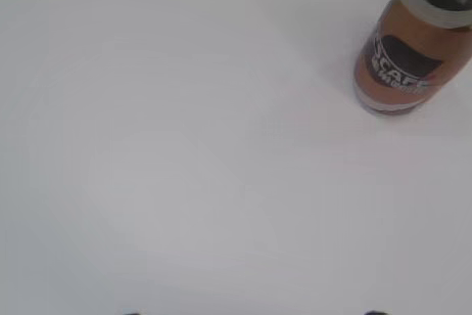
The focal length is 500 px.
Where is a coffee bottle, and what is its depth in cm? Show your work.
Pixel: (421, 52)
Endpoints: (382, 14), (466, 64)
Size in the image = √((466 - 382)² + (64 - 14)²) = 98 px
Physical size ≈ 5.3 cm
Distance = focal length · physical size / size in the image = 500 · 5.3 / 98 = 27.0 cm
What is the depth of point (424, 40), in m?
0.260
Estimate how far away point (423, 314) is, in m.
0.333
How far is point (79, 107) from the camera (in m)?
0.342
